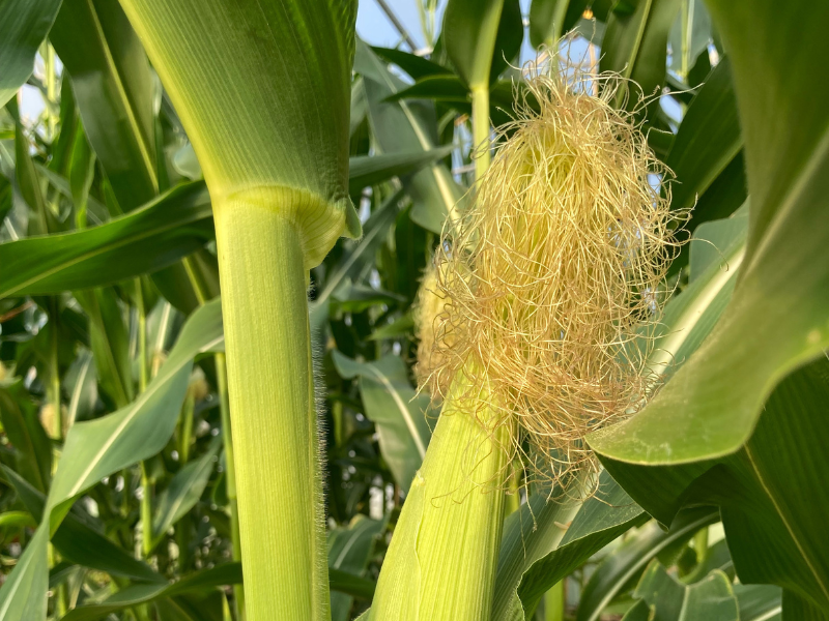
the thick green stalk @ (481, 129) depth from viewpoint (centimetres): 86
